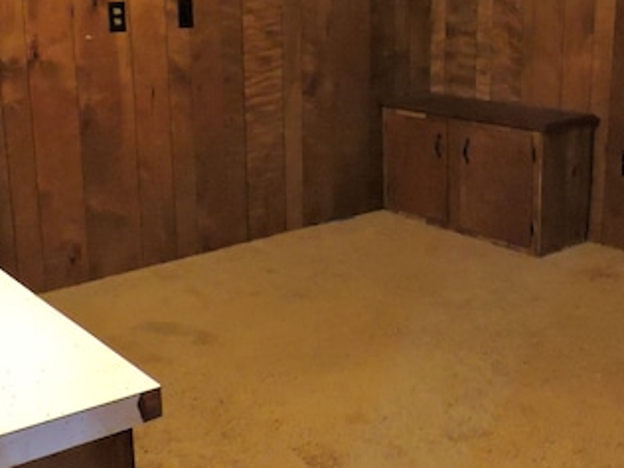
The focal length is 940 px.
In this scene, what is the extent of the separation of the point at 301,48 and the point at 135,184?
96cm

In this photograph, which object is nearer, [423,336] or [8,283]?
[8,283]

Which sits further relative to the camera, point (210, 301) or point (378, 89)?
point (378, 89)

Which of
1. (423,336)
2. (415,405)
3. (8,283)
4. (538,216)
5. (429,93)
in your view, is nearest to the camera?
(8,283)

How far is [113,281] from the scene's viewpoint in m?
3.72

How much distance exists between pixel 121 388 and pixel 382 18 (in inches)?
138

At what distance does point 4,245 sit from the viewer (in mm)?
3502

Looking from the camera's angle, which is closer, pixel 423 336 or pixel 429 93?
pixel 423 336

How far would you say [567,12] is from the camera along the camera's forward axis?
12.9 feet

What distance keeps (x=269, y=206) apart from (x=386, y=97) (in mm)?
802

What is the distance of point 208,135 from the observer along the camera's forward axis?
389 centimetres

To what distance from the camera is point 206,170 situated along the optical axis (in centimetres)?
393

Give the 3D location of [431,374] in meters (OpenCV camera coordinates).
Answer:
(0.36, 0.42, 2.84)

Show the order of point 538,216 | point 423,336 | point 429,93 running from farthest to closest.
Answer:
point 429,93 → point 538,216 → point 423,336

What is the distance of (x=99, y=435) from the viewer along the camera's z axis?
1.04 m

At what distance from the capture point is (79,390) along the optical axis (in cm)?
106

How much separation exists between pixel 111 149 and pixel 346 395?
152 cm

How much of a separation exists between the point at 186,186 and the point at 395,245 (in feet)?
3.07

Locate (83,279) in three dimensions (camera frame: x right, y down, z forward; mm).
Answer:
(-888, 174, 3714)

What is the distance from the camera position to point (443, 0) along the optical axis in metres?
4.45

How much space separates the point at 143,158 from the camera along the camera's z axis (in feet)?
12.3

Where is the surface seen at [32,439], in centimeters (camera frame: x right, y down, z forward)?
(-29, 21, 100)

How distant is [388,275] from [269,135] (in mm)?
857
